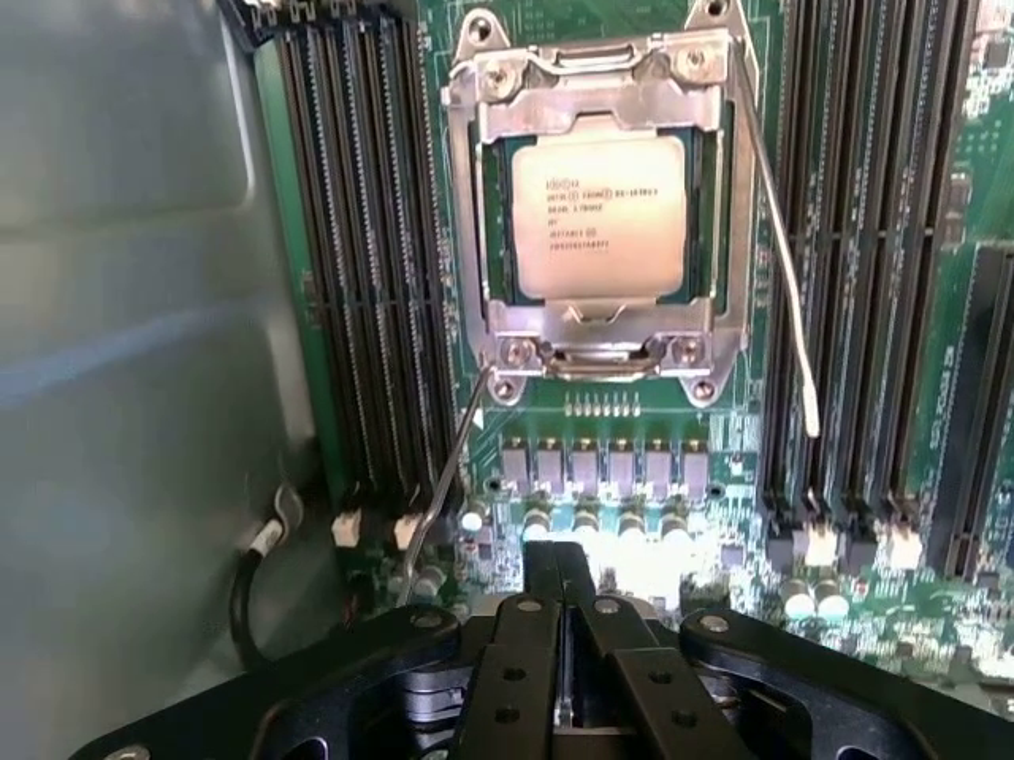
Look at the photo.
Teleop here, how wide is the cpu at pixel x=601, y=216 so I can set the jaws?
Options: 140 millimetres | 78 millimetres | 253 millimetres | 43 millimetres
43 millimetres
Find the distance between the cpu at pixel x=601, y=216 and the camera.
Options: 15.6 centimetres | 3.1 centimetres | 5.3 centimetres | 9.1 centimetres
15.6 centimetres
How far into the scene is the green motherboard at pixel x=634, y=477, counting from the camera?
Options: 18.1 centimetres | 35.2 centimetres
18.1 centimetres
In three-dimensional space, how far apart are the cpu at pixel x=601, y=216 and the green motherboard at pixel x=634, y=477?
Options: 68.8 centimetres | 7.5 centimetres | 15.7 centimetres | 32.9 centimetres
7.5 centimetres
